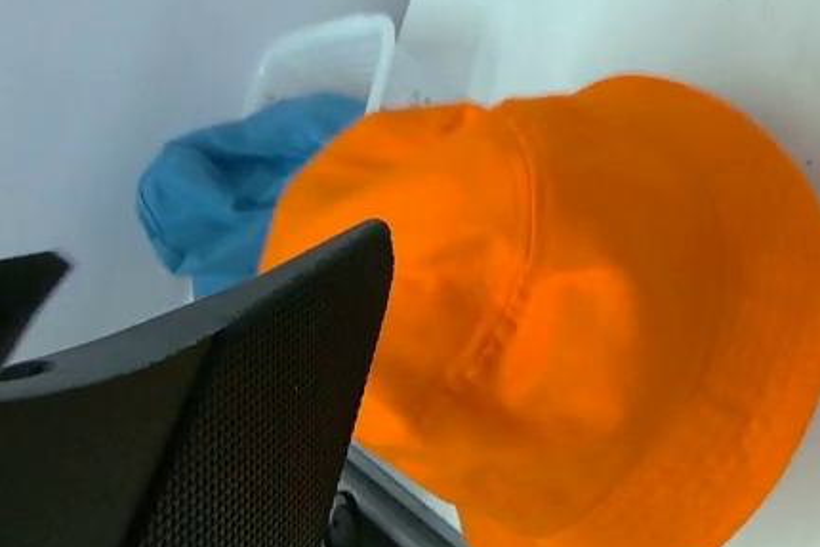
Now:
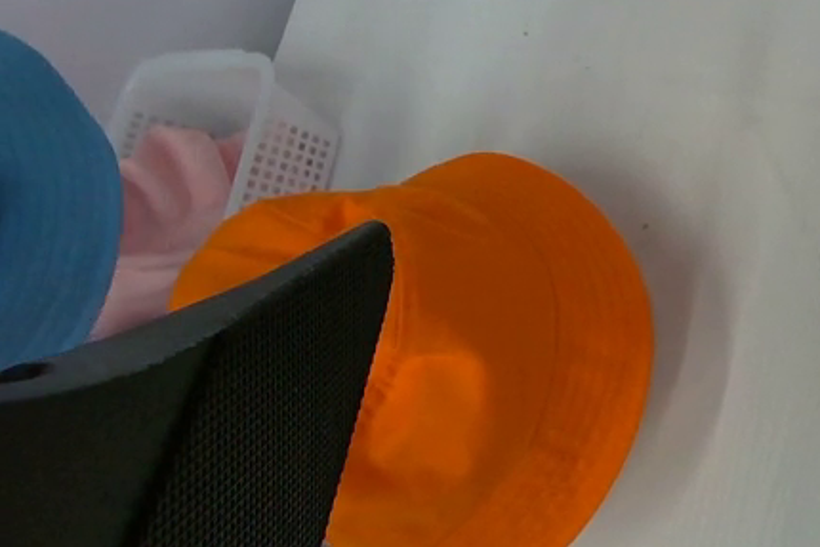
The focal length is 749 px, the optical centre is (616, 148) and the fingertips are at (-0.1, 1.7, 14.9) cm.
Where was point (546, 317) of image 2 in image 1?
[707, 238]
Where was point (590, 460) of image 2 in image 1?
[765, 417]
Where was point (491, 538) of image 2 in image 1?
[648, 510]
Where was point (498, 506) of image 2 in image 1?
[655, 469]
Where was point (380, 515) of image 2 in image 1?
[514, 473]
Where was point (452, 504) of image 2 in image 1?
[600, 464]
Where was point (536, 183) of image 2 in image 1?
[689, 103]
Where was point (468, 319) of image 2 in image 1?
[613, 231]
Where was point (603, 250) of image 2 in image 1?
[769, 166]
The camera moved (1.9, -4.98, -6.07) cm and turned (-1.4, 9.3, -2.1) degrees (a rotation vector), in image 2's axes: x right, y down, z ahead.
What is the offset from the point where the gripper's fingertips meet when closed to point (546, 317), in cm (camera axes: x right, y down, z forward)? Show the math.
Same point in image 1: (707, 238)
Lens distortion: small
With the camera's turn undone = (707, 238) rotated by (1.4, -9.3, 2.1) degrees = (582, 220)
Parallax in y = 220 - 317 = -97 px
Pixels from centre = 220 - 148 = 72 px
Depth = (focal length * move down - pixels from centre * move ahead) / parallax = (749 * (-4.98) - 72 * (-6.07)) / (-97) = (-3730.02 - (-437.04)) / (-97) = -3292.98 / (-97) = 33.9 cm
Right of the camera = (x - centre x) * depth / focal length = (546 - 616) * 33.9 / 749 = -3.2 cm
Down from the camera = (y - centre y) * depth / focal length = (317 - 148) * 33.9 / 749 = 7.6 cm
From the fingertips = (right, down, depth) - fingertips = (-3.2, 7.6, 33.9) - (-0.1, 1.7, 14.9) = (-3.1, 5.9, 19.0) cm
Between the fingers? no
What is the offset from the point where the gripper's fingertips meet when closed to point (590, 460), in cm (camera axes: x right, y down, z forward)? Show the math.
Same point in image 1: (765, 417)
Lens distortion: small
With the camera's turn undone = (765, 417) rotated by (1.4, -9.3, 2.1) degrees = (632, 395)
Parallax in y = 395 - 460 = -65 px
Pixels from centre = 395 - 148 = 247 px
Depth = (focal length * move down - pixels from centre * move ahead) / parallax = (749 * (-4.98) - 247 * (-6.07)) / (-65) = (-3730.02 - (-1499.29)) / (-65) = -2230.73 / (-65) = 34.3 cm
Right of the camera = (x - centre x) * depth / focal length = (590 - 616) * 34.3 / 749 = -1.2 cm
Down from the camera = (y - centre y) * depth / focal length = (460 - 148) * 34.3 / 749 = 14.3 cm
From the fingertips = (right, down, depth) - fingertips = (-1.2, 14.3, 34.3) - (-0.1, 1.7, 14.9) = (-1.1, 12.6, 19.4) cm
Between the fingers? no
